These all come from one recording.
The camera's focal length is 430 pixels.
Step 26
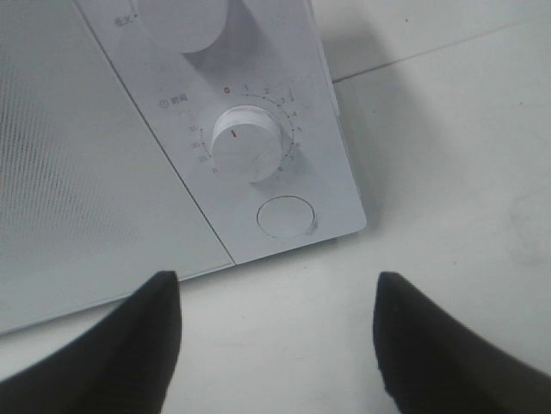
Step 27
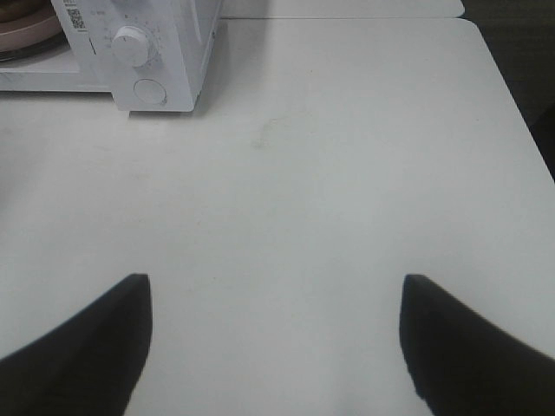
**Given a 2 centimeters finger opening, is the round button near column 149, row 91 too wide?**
yes

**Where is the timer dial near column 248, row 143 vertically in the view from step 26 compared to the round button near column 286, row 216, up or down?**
up

